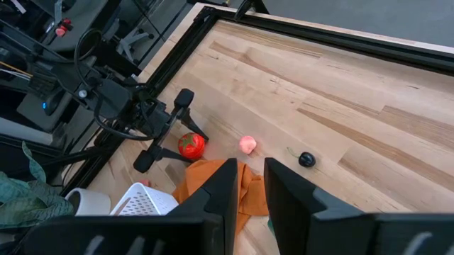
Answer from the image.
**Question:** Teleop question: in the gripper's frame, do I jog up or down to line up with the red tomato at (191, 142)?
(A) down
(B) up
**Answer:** A

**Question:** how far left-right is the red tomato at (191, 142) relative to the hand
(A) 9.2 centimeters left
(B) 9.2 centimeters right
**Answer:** A

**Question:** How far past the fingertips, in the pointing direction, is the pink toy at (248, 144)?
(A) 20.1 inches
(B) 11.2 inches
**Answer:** B

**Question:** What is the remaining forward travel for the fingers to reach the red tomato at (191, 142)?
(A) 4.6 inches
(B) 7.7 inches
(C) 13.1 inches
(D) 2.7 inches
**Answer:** C

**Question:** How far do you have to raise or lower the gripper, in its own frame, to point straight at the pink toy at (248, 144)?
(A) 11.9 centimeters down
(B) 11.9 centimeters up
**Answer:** A

